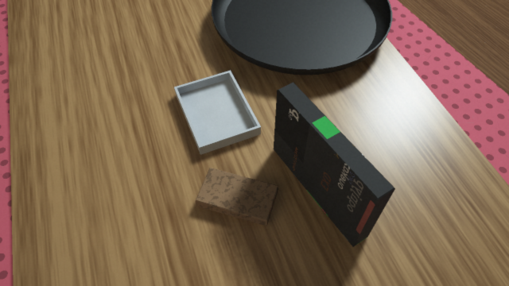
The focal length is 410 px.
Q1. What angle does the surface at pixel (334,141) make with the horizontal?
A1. 0 degrees

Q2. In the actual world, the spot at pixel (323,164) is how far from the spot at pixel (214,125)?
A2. 13.6 cm

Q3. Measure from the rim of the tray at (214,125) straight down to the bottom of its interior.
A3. 1.0 cm

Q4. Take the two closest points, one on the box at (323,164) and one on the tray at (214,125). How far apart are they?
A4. 2.2 cm

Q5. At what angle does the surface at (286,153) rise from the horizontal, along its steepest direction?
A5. 90 degrees

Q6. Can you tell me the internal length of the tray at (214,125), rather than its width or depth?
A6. 7.8 cm

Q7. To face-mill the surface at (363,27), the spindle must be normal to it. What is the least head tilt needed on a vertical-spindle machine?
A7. 0 degrees

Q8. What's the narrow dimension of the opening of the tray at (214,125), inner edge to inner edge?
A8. 5.8 cm

